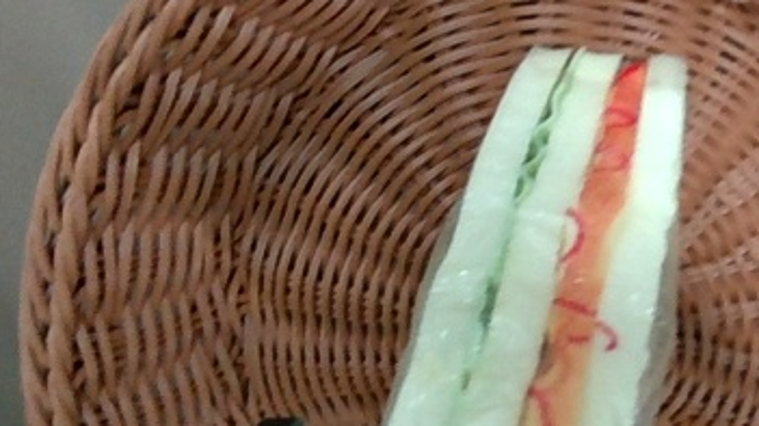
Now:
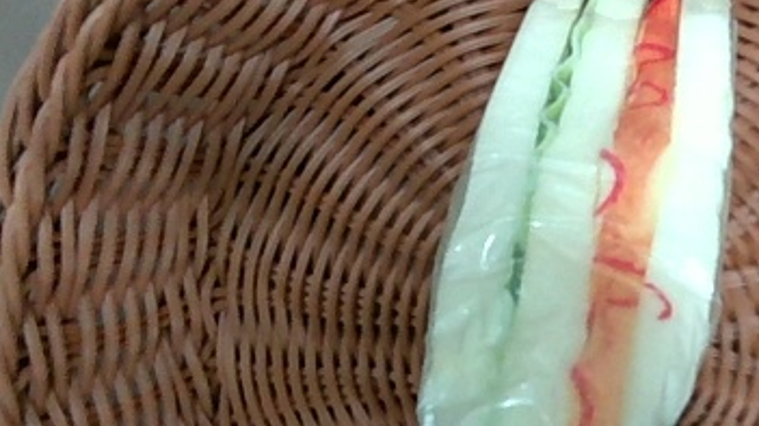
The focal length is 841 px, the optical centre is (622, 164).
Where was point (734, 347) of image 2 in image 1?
[696, 335]
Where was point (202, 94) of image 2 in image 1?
[218, 126]
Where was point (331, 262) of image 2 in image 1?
[339, 269]
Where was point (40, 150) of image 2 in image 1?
[81, 184]
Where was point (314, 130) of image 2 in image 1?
[318, 153]
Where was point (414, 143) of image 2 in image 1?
[405, 162]
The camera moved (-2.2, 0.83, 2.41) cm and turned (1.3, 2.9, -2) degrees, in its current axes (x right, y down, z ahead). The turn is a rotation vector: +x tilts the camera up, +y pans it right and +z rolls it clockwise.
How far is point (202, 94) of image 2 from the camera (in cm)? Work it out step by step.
Match in image 1: (218, 126)
Lens distortion: small
Without the rotation = (218, 126) rotated by (-1.3, -2.9, 2) degrees = (166, 129)
Disparity in x = 166 - 202 = -36 px
Pixels from centre = 166 - 622 = -456 px
Depth = (focal length * move right - pixels from centre * move ahead) / disparity = (841 * (-2.2) - (-456) * 2.41) / (-36) = (-1850.2 - (-1098.96)) / (-36) = -751.24 / (-36) = 20.9 cm
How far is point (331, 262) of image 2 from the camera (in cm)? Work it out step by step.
Match in image 1: (339, 269)
Lens distortion: small
Without the rotation = (339, 269) rotated by (-1.3, -2.9, 2) degrees = (286, 280)
Disparity in x = 286 - 331 = -45 px
Pixels from centre = 286 - 622 = -336 px
Depth = (focal length * move right - pixels from centre * move ahead) / disparity = (841 * (-2.2) - (-336) * 2.41) / (-45) = (-1850.2 - (-809.76)) / (-45) = -1040.44 / (-45) = 23.1 cm
